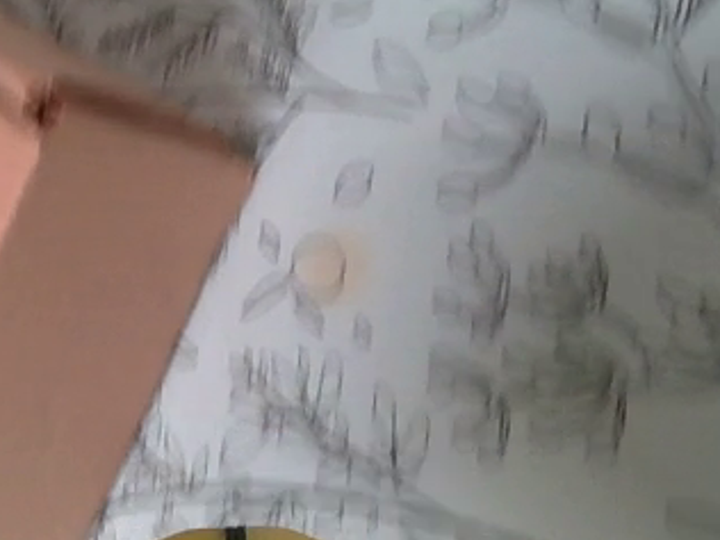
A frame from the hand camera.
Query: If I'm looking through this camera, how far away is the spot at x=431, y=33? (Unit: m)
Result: 0.13
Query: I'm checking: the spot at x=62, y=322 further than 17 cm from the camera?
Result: no
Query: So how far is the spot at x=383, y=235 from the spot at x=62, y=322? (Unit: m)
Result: 0.05
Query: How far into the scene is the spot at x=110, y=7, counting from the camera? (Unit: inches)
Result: 6
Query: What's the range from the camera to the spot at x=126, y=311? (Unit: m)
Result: 0.13
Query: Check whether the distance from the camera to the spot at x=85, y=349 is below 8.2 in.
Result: yes
